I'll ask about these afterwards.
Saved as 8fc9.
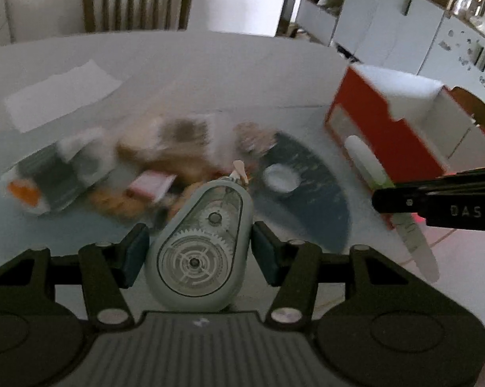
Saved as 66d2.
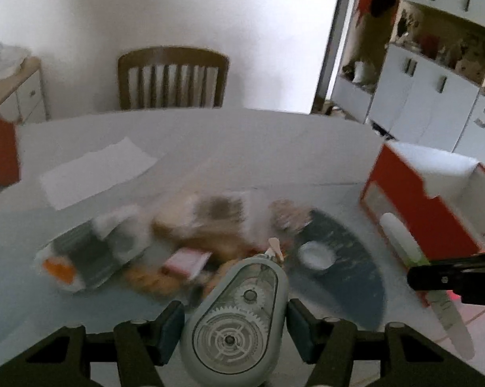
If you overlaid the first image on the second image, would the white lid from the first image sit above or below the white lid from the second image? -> Above
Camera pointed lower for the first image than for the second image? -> Yes
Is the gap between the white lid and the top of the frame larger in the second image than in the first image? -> Yes
